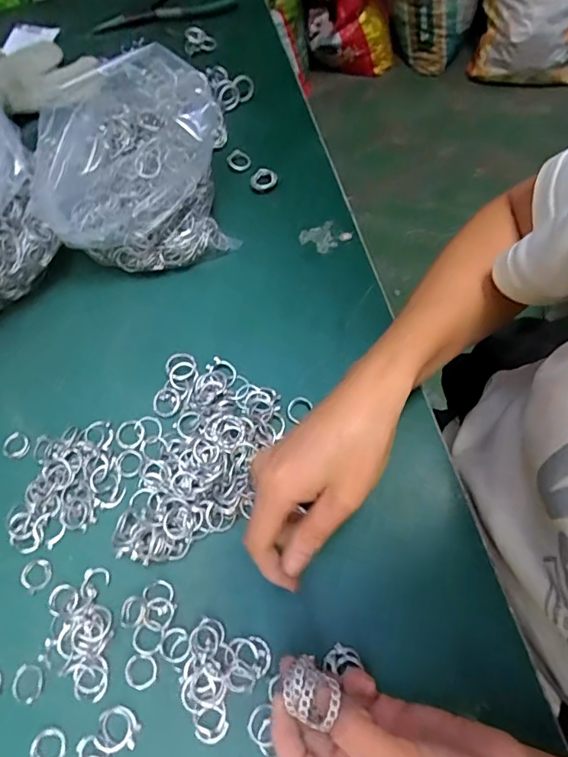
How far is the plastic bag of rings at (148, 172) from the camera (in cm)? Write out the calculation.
Edges: (148, 44), (146, 273)
Real span ≈ 20.1 cm
Apparent span = √((148 - 146)² + (273 - 44)²) = 229 px
Focal length ≈ 500 px
Depth = focal length × real span / apparent span = 500 × 20.1 / 229 = 43.9 cm
